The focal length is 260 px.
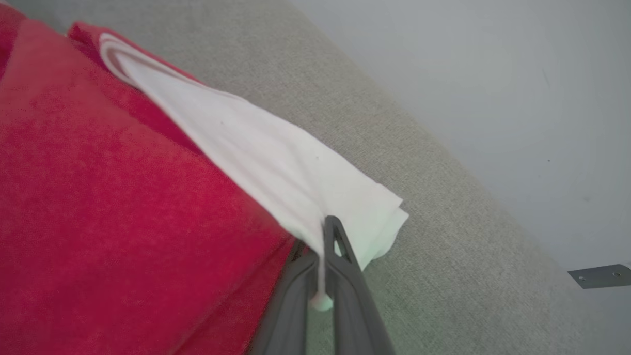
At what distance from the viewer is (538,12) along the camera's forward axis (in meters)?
0.242

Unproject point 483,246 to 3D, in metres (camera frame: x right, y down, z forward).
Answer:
(0.134, 0.055, 0.202)

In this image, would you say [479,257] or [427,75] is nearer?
[479,257]

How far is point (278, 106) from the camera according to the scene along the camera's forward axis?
20.2cm

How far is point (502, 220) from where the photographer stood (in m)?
0.221

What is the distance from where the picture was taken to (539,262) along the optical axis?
8.36 inches

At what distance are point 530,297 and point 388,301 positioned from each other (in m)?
0.130

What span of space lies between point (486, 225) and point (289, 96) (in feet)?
0.646

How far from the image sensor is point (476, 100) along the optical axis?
333 millimetres

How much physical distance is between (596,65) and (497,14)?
10.9 centimetres

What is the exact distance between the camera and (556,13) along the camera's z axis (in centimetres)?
23.4

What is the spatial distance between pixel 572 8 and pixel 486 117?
139 mm

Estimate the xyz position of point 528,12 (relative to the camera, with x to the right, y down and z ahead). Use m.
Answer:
(0.217, -0.168, 0.248)

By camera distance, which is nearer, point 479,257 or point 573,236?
point 479,257

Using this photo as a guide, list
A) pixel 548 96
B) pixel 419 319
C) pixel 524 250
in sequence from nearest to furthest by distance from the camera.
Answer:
1. pixel 419 319
2. pixel 524 250
3. pixel 548 96

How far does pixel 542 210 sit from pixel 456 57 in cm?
25.4

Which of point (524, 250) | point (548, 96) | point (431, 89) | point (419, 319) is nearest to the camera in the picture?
point (419, 319)

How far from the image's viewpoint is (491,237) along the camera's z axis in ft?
0.685

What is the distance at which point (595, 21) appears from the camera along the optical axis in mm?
218

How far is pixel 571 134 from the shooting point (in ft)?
0.932

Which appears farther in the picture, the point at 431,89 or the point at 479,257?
the point at 431,89

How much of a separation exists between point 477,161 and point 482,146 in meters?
0.028

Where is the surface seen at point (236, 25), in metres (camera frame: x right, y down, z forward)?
(-0.074, -0.141, 0.235)
